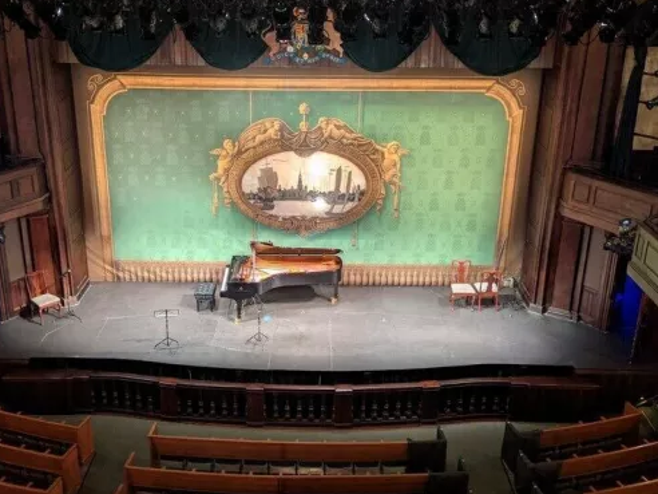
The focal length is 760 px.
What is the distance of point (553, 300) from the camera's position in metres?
12.0

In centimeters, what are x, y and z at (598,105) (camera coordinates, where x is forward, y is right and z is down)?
(1091, 380, -200)

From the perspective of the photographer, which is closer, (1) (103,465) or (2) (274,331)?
(1) (103,465)

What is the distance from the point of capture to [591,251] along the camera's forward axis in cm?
1147

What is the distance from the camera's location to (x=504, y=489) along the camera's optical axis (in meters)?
8.31

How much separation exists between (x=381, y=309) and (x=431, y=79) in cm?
364

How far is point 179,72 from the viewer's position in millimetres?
11573

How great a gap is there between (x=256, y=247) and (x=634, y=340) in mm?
5660

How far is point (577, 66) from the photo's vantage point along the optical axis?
35.5ft

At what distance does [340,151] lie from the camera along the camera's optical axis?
39.8 feet

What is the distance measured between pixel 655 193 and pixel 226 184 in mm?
6341

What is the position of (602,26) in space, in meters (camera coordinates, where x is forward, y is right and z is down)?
(9.07, 3.21, -2.59)

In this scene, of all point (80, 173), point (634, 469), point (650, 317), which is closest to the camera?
point (634, 469)

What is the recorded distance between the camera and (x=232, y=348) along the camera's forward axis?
1070cm

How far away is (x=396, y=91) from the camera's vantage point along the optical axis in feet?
38.9

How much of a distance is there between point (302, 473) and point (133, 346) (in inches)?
149

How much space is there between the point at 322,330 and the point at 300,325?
36 cm

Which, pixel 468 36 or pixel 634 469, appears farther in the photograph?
pixel 468 36

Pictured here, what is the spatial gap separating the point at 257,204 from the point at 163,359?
3.26 metres

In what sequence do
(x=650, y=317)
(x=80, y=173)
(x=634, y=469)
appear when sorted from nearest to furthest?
(x=634, y=469) → (x=650, y=317) → (x=80, y=173)

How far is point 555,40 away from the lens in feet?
36.1

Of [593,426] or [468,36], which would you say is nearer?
[593,426]

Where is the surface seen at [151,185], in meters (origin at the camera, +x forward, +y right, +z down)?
(12.40, -2.90, -1.01)
